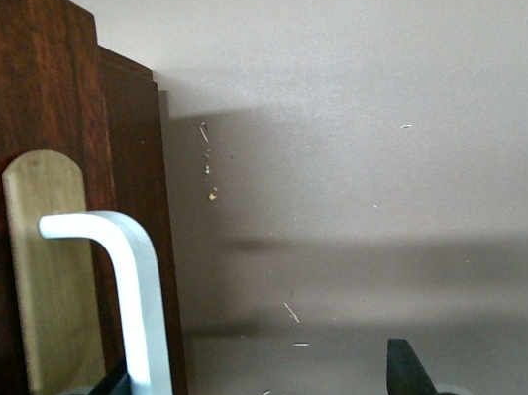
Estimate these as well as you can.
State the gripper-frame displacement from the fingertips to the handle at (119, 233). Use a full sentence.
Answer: To land the fingertips on the handle at (119, 233), translate the gripper 4.6 cm to the left, 5.7 cm up and 4.0 cm back.
